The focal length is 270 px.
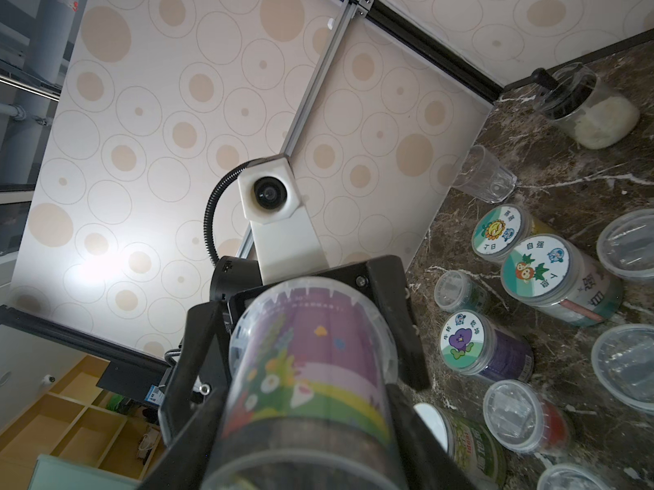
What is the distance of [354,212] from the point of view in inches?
30.39

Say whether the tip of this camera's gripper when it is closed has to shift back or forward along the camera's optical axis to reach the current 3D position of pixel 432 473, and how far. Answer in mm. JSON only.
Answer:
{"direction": "back", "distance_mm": 29}

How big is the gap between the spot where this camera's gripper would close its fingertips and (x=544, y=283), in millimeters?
350

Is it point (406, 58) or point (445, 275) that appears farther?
point (406, 58)

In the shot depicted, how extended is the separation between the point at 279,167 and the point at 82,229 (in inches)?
30.06

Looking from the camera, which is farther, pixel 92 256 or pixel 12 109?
pixel 12 109

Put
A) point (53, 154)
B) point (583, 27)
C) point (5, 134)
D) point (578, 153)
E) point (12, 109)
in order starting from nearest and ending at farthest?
point (578, 153), point (583, 27), point (53, 154), point (12, 109), point (5, 134)

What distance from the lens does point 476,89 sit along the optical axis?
73.2 centimetres

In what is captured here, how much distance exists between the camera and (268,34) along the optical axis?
2.088 ft

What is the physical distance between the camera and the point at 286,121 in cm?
68.6

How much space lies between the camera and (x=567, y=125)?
0.418 metres

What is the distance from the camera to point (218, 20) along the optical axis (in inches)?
24.03

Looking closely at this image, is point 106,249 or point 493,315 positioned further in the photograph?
point 106,249

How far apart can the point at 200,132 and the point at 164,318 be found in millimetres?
483

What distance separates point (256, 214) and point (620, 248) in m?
0.374

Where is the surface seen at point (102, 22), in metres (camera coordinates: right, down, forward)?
(-0.501, -0.462, 0.566)

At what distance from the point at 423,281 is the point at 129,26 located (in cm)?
87.0

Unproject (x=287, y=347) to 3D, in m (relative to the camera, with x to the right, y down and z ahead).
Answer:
(-0.012, 0.029, 0.083)

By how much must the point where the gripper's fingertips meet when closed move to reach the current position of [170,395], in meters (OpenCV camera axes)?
(-0.058, 0.008, 0.014)

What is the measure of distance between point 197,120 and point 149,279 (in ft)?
1.349

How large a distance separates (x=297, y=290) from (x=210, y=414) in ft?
0.152

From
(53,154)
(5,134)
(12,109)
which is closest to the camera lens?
(53,154)

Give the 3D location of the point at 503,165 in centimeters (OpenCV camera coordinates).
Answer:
(36.1, -15.4, 59.5)

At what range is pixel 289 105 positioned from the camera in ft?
2.230

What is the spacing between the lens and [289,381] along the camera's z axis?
0.072m

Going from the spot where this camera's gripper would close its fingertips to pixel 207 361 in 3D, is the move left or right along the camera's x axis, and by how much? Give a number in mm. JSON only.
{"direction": "left", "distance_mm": 69}

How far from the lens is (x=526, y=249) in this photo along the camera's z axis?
37.2cm
